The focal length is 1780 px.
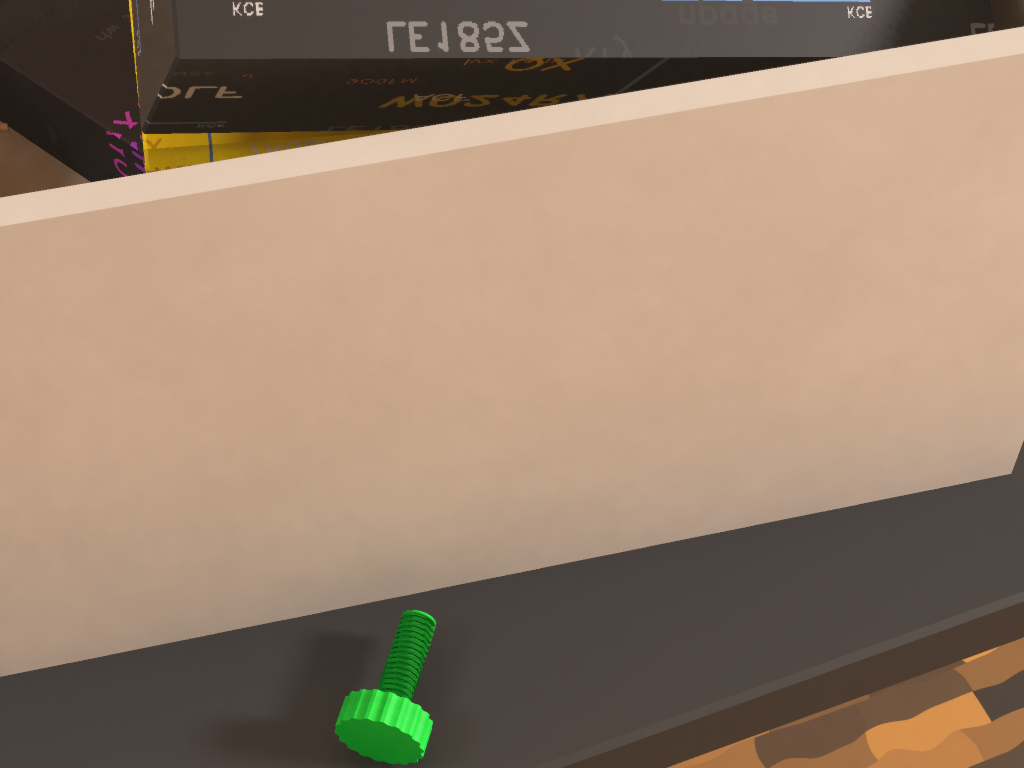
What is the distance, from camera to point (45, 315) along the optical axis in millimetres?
377

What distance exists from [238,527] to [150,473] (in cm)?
3.5

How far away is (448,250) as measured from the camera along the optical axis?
390 mm

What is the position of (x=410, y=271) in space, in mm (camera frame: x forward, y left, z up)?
(393, 22, 25)

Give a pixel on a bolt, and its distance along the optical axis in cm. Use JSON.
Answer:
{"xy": [390, 706], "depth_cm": 45.2}

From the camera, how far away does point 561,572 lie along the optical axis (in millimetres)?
503

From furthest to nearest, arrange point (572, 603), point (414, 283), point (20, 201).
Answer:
1. point (572, 603)
2. point (414, 283)
3. point (20, 201)

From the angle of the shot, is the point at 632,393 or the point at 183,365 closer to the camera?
the point at 183,365

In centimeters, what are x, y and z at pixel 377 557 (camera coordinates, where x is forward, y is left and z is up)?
(48.0, 3.6, -4.7)

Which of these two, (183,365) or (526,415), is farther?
(526,415)

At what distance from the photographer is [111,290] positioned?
37.6 cm

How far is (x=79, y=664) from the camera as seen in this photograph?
48.6 centimetres

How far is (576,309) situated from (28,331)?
12.4 cm

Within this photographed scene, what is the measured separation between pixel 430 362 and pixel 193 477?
6.6 cm

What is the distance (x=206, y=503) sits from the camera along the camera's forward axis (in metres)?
0.44

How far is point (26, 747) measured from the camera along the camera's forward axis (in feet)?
1.55

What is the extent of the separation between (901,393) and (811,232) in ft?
0.26

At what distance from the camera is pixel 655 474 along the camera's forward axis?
0.48m
